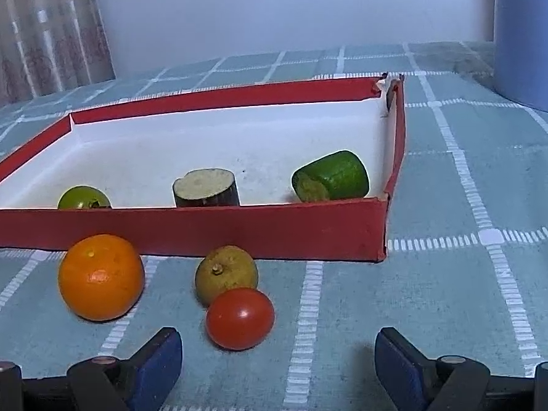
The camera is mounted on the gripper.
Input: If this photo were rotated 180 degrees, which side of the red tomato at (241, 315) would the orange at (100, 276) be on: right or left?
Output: Right.
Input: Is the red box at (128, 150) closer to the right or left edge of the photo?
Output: Left.
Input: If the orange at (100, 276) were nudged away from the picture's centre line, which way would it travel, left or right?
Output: Left.
